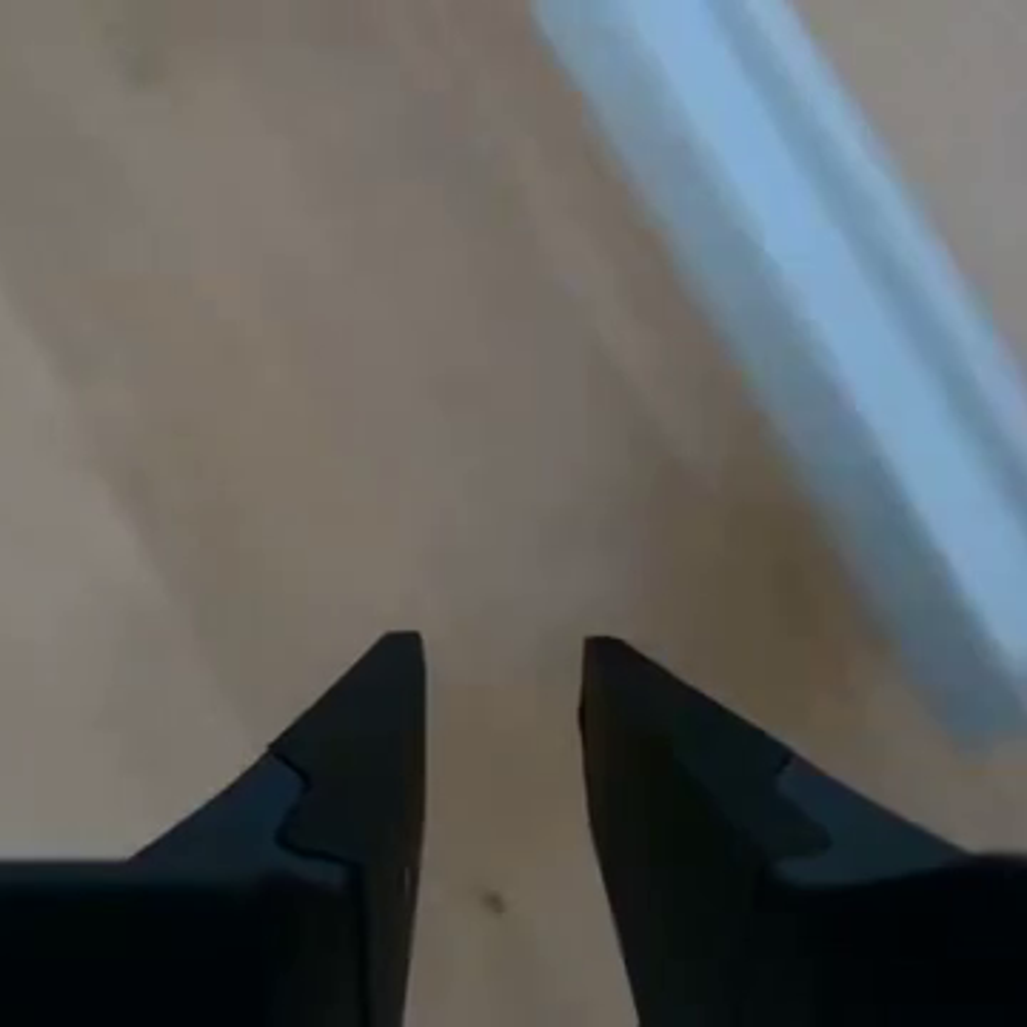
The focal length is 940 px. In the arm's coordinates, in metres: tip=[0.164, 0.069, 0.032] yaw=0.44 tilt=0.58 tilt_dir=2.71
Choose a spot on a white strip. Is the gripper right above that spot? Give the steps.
White strip: pixel (985, 552)
Going straight down, the gripper lands at: (561, 654)
Error right in the image ≈ 0.057 m
Error up in the image ≈ 0.015 m
Image right, in the arm's axes = (cos(yaw), sin(yaw)) = (cos(0.44), sin(0.44)) = (0.905, 0.426)
Image up, in the arm's axes = (-sin(yaw), cos(yaw)) = (-0.426, 0.905)
Move = error right × image right + error up × image up = 0.057 × (0.905, 0.426) + 0.015 × (-0.426, 0.905) = (0.045, 0.038) m
Goal = tip + move = (0.164, 0.069) + (0.045, 0.038) = (0.209, 0.107) m
Distance to move = √(0.045² + 0.038²) = 0.059 m
Lined up (within 0.02 m)? 0.059 ≥ 0.02, so no
